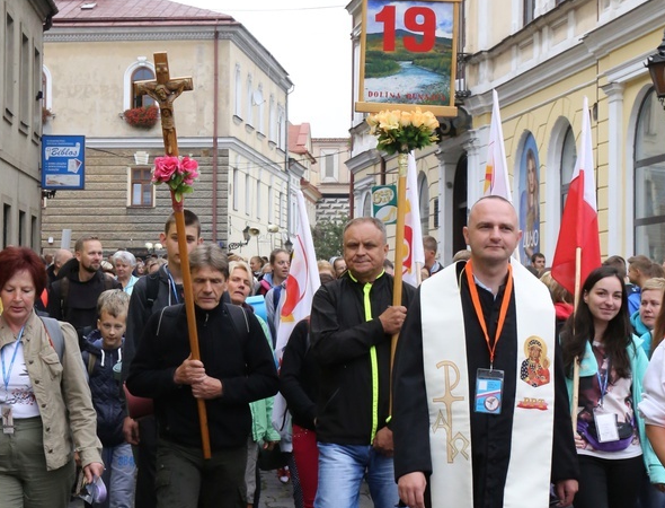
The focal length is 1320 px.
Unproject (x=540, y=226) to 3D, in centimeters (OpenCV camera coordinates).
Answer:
(367, -49, 2337)

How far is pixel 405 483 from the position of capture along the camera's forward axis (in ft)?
16.9

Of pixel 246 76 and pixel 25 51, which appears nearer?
pixel 25 51

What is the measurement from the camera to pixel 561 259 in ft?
27.0

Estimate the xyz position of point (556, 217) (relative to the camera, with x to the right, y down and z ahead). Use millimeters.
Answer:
(3838, -628, 22705)

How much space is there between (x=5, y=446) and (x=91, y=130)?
157ft

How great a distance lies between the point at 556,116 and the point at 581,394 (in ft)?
52.7

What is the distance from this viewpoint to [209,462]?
6487 millimetres

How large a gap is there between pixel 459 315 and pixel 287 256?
7.85 meters

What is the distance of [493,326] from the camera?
5.35 m

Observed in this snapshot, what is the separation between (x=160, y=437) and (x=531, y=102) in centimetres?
1832

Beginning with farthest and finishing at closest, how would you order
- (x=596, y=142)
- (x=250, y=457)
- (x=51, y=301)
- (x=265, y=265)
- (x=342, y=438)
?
(x=265, y=265) → (x=596, y=142) → (x=51, y=301) → (x=250, y=457) → (x=342, y=438)

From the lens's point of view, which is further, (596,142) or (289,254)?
(596,142)

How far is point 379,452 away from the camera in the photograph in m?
6.46

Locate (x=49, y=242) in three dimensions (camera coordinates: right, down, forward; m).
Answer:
(-10.66, -0.45, 49.51)

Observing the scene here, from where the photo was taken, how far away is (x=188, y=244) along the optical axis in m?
7.43

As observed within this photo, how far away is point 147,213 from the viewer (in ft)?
172

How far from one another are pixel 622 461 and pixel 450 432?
6.05 ft

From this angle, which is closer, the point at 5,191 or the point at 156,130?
the point at 5,191

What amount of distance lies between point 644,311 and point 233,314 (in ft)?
11.3

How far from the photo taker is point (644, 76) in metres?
18.1

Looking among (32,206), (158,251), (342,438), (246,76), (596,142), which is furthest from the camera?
(246,76)

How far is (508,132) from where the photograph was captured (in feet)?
83.7
